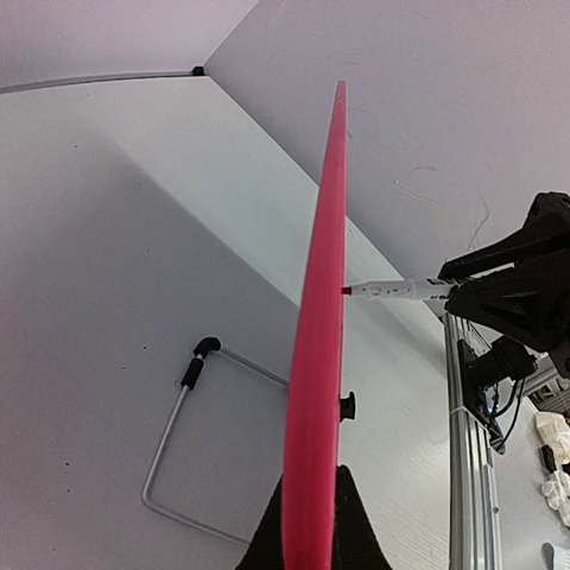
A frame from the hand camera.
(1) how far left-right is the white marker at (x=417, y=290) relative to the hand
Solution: Right by 5.0 cm
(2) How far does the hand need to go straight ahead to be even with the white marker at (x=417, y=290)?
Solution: 10.6 cm
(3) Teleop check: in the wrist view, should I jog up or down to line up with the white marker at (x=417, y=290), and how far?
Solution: Up by 0.2 cm
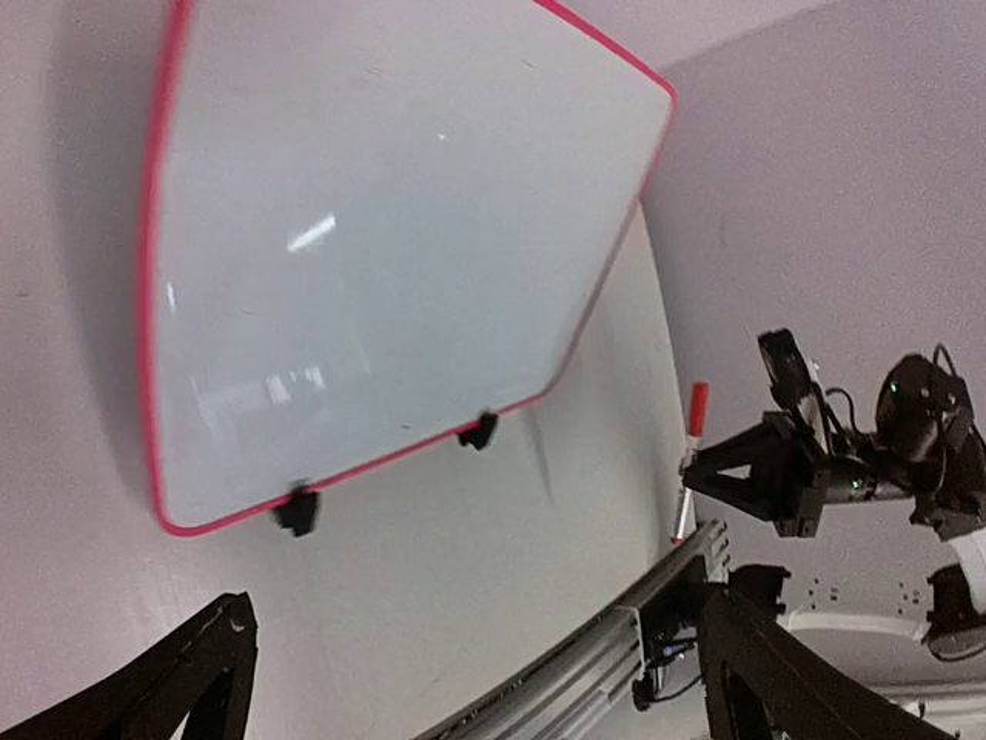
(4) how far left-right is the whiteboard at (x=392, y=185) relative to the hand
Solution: Left by 3.7 cm
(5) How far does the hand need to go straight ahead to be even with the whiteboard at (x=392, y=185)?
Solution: 16.5 cm
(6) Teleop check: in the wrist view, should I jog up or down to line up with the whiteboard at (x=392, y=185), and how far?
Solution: Up by 6.4 cm
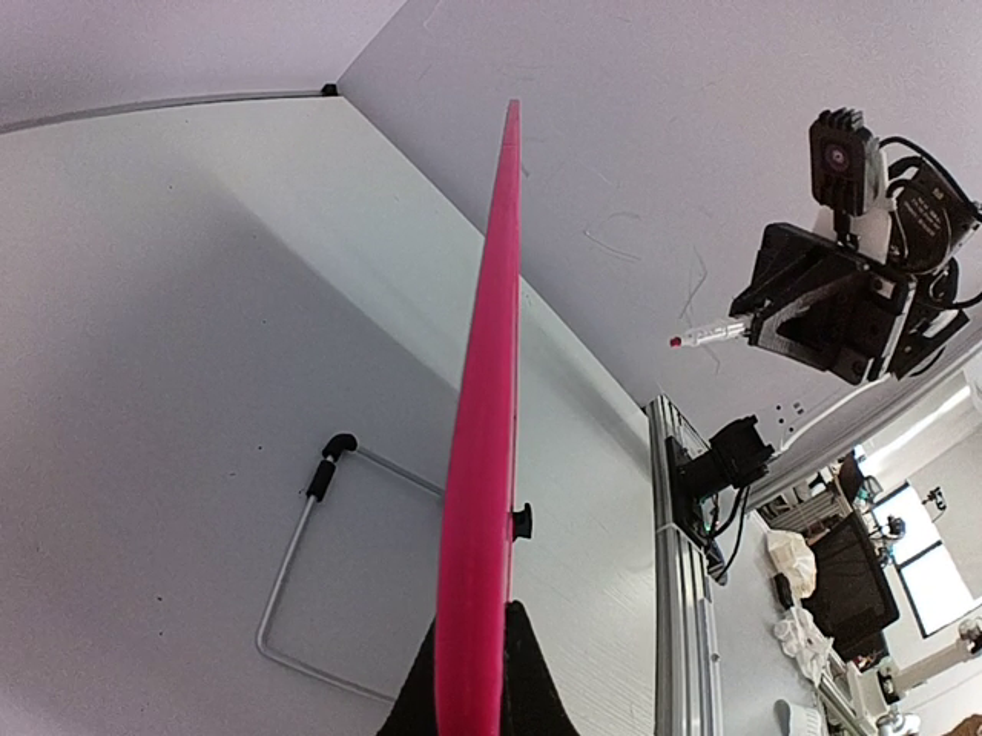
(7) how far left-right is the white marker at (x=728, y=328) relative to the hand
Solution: Right by 11.7 cm
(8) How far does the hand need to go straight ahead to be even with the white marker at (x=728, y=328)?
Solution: 14.6 cm
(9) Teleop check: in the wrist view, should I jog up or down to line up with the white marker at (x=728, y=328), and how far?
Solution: Up by 0.5 cm
